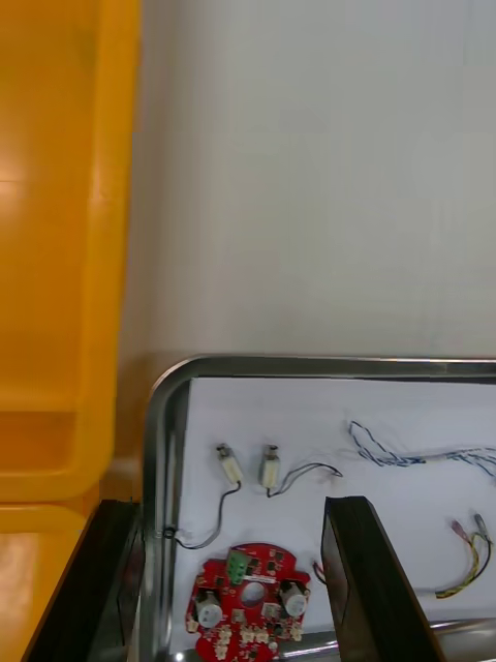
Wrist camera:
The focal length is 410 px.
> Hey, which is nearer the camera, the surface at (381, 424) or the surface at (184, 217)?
The surface at (184, 217)
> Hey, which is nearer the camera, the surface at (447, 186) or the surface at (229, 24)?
The surface at (229, 24)
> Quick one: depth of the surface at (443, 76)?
27.9 centimetres
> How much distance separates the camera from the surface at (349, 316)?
28.7 centimetres
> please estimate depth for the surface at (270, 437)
28.4 centimetres
